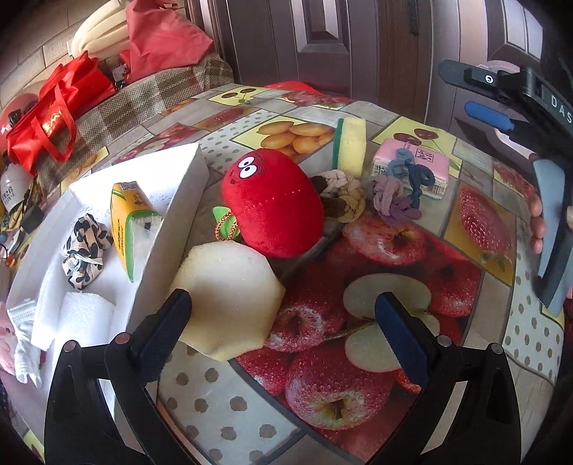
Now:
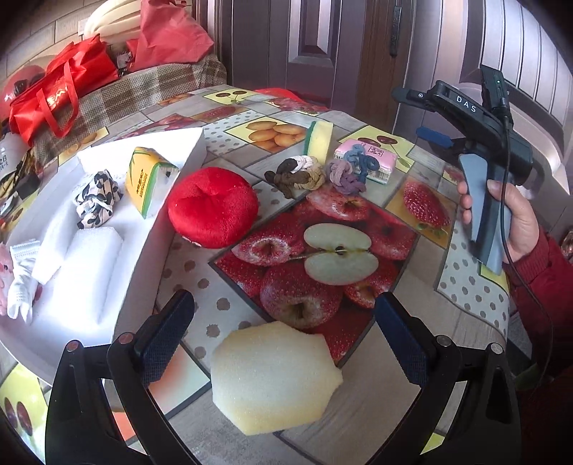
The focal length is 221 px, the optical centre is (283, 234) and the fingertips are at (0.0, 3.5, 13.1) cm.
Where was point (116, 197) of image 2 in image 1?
[106, 244]
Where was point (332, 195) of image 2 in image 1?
[376, 225]
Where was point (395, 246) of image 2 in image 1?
[459, 296]
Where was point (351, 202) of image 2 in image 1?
[401, 234]
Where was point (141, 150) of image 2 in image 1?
[119, 189]
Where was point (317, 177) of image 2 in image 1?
[356, 203]
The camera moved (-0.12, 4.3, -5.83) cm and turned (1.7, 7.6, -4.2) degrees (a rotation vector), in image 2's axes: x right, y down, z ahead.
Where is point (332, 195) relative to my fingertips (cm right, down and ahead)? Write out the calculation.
Same point in image 1: (376, 225)
Lens distortion: small
Corrected for the turn = (376, 225) rotated by (-1.7, -7.6, 4.2) degrees = (343, 237)
Shift in y = 237 - 195 = 42 px
Pixels from centre = 237 - 234 = 3 px
Depth = (focal length * move down - pixels from centre * move ahead) / shift = (221 * 4.3 - 3 * (-5.83)) / 42 = (950.3 - (-17.49)) / 42 = 967.79 / 42 = 23.0 cm
Right of the camera: about 5.3 cm
Down from the camera: about -4.1 cm
Offset = (right, down, depth) - fingertips = (5.3, -4.1, 23.0) - (0.0, 3.5, 13.1) = (5.3, -7.6, 9.9) cm
Between the fingers? no
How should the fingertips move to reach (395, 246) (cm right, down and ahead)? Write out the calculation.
Same point in image 1: (459, 296)
Lens distortion: too large to triangulate
Estimated depth: about 18.2 cm
Right of the camera: about 10.2 cm
Down from the camera: about 1.1 cm
Offset = (right, down, depth) - fingertips = (10.2, 1.1, 18.2) - (0.0, 3.5, 13.1) = (10.2, -2.4, 5.1) cm
Between the fingers? no
